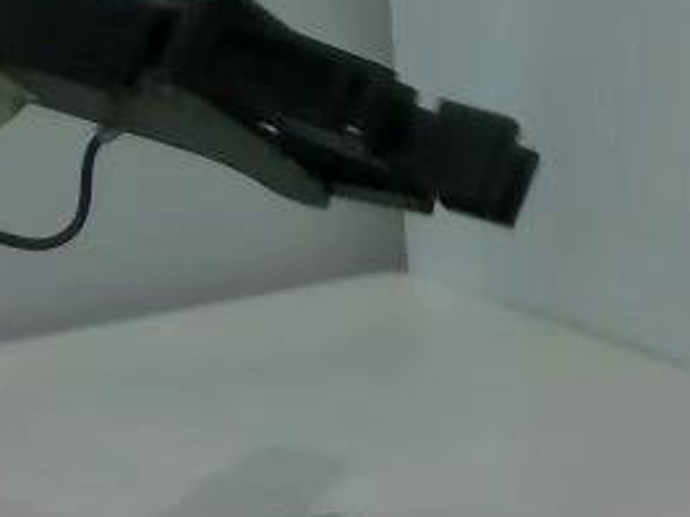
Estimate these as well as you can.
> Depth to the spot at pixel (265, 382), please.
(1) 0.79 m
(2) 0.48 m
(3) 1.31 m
(1)
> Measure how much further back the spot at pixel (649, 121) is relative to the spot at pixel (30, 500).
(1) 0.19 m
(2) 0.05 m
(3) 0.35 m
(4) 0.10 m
(4)
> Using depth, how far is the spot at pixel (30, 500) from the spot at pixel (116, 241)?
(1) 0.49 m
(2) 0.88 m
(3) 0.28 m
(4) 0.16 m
(3)
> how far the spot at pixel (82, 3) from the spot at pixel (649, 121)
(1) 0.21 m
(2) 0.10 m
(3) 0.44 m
(3)
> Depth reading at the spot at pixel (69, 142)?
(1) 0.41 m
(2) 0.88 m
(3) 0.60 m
(2)
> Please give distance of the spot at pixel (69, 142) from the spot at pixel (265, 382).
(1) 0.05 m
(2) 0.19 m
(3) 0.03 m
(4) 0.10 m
(2)
